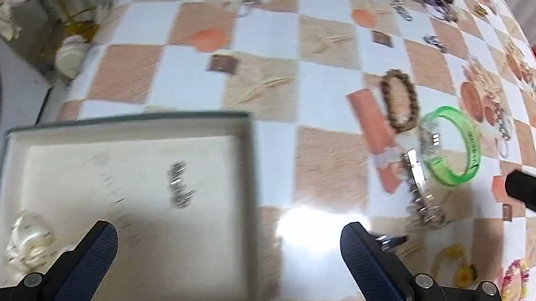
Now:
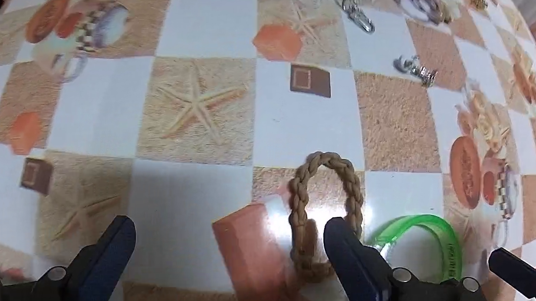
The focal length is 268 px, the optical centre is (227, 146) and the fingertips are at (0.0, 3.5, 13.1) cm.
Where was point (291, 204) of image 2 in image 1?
[384, 91]
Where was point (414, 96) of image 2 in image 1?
[436, 56]
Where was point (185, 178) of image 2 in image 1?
[328, 72]
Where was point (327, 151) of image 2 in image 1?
[397, 69]
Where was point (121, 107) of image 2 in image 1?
[284, 35]
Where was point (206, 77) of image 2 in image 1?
[329, 28]
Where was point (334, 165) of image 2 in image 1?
[401, 77]
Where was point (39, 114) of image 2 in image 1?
[222, 31]
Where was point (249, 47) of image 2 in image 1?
[349, 18]
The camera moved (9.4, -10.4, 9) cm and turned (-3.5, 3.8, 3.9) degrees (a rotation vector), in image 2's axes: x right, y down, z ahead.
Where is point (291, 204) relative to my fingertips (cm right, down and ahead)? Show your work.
Same point in image 1: (384, 91)
Lens distortion: too large to triangulate
Depth ≈ 13.3 cm
Right of the camera ≈ 3.3 cm
Down from the camera ≈ 3.0 cm
Offset = (right, down, depth) - fingertips = (3.3, 3.0, 13.3) - (0.0, 3.5, 13.1) = (3.3, -0.5, 0.2) cm
Is that point where the fingertips would close? maybe
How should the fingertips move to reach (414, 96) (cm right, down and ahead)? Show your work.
Same point in image 1: (436, 56)
Lens distortion: too large to triangulate
Depth ≈ 15.1 cm
Right of the camera ≈ 12.9 cm
Down from the camera ≈ -3.4 cm
Offset = (right, down, depth) - fingertips = (12.9, -3.4, 15.1) - (0.0, 3.5, 13.1) = (12.9, -6.9, 2.0) cm
Is that point where the fingertips would close? no
